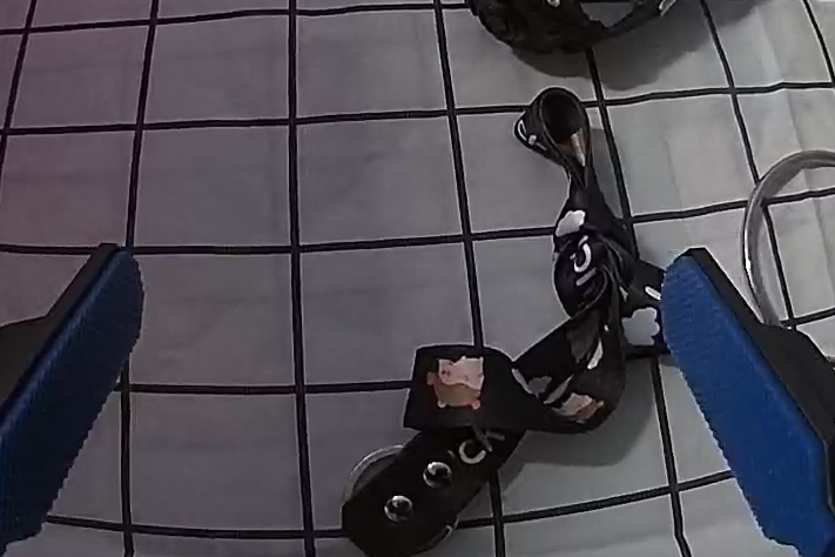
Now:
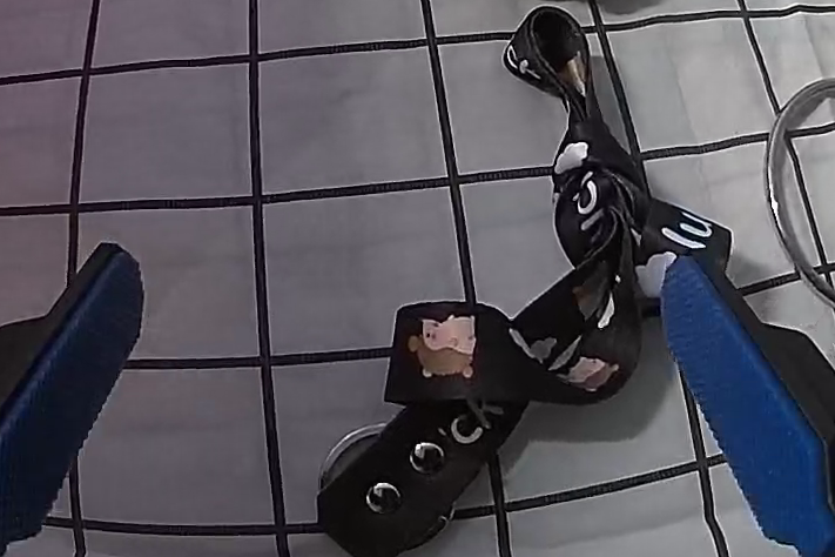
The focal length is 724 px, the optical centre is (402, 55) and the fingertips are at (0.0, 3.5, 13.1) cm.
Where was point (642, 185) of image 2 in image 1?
[631, 247]
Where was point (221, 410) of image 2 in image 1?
[259, 431]
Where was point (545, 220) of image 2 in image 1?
[545, 276]
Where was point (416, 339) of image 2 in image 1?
[433, 374]
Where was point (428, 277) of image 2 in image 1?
[442, 321]
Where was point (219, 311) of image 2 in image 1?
[258, 345]
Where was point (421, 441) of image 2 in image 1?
[432, 460]
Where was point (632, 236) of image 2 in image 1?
[619, 293]
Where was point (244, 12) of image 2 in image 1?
[284, 78]
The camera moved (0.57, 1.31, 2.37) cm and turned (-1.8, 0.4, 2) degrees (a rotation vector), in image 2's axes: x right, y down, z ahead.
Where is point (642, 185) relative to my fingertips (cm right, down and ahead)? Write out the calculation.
Same point in image 1: (631, 247)
Lens distortion: too large to triangulate
Depth ≈ 15.3 cm
Right of the camera ≈ 5.4 cm
Down from the camera ≈ 2.9 cm
Offset = (right, down, depth) − fingertips = (5.4, 2.9, 15.3) − (0.0, 3.5, 13.1) = (5.4, -0.6, 2.2) cm
Between the fingers? no
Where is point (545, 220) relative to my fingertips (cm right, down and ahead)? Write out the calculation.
Same point in image 1: (545, 276)
Lens distortion: too large to triangulate
Depth ≈ 16.5 cm
Right of the camera ≈ 3.4 cm
Down from the camera ≈ 3.9 cm
Offset = (right, down, depth) − fingertips = (3.4, 3.9, 16.5) − (0.0, 3.5, 13.1) = (3.4, 0.4, 3.4) cm
Between the fingers? no
